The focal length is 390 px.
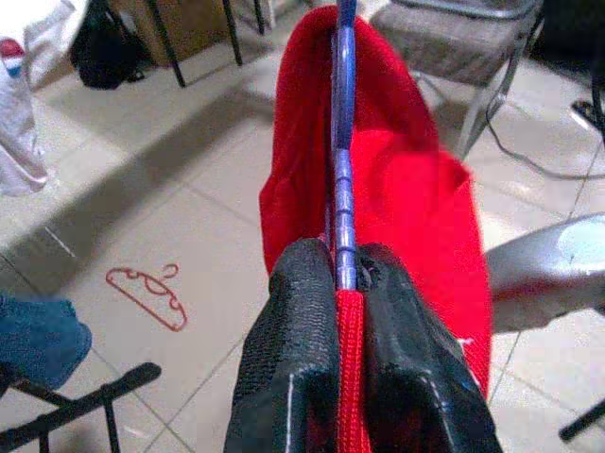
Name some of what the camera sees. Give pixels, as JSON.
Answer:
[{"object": "red hanger", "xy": [147, 297]}]

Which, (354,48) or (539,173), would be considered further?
(539,173)

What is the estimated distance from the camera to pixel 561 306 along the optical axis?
1.154 ft

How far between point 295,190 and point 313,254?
2.87 inches

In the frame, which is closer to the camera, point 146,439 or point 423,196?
point 423,196

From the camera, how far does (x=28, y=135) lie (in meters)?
0.621

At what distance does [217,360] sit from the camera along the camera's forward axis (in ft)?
2.975

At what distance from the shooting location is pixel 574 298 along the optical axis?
0.339m

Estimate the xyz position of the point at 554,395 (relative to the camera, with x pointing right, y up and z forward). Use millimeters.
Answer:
(533, -365, 823)

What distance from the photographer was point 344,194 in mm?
94

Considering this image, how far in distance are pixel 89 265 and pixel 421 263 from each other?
1156 mm

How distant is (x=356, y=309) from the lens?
6.9 cm

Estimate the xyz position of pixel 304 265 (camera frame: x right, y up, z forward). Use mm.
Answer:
(0, -8, 76)

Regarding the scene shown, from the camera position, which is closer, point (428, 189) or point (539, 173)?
point (428, 189)

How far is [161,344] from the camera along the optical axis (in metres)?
0.931

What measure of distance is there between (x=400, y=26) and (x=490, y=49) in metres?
0.228

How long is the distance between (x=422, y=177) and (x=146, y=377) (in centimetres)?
91.3

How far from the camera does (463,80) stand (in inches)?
39.59
